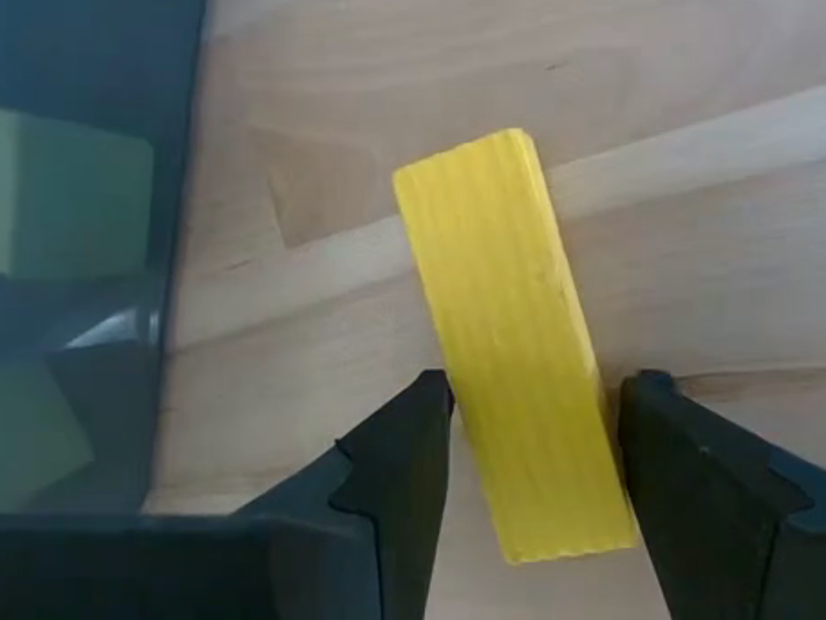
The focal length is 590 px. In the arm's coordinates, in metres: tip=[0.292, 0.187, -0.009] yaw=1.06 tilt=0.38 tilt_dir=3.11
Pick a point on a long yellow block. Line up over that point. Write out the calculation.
Long yellow block: pixel (512, 338)
Spot straight below the gripper: (527, 401)
Offset right in the picture ≈ -0.002 m
Offset up in the picture ≈ 0.013 m
Picture right, in the arm's axes = (cos(yaw), sin(yaw)) = (cos(1.06), sin(1.06)) = (0.489, 0.872)
Picture up, in the arm's axes = (-sin(yaw), cos(yaw)) = (-0.872, 0.489)
Move = offset right * picture right + offset up * picture up = -0.002 * (0.489, 0.872) + 0.013 * (-0.872, 0.489) = (-0.012, 0.005) m
Target = tip + move = (0.292, 0.187) + (-0.012, 0.005) = (0.280, 0.192) m
Length of the move = sqrt((-0.012)^2 + 0.005^2) = 0.013 m
Lined up before the move (within 0.02 m)? 0.013 < 0.02, so yes
